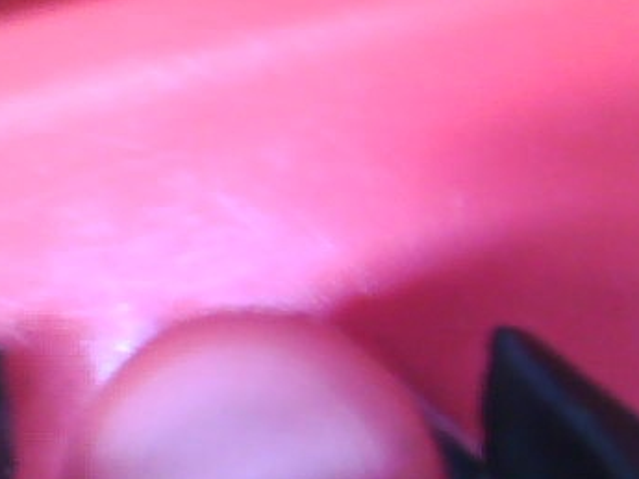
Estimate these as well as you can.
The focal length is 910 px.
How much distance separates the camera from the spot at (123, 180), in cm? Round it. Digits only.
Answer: 17
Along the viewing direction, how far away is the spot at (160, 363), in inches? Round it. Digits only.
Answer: 4
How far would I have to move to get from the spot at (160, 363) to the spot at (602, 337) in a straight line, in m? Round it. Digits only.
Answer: 0.09
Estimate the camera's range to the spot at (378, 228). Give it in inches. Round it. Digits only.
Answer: 7
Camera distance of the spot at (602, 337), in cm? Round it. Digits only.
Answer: 16
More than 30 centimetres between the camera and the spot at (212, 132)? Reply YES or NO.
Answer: NO
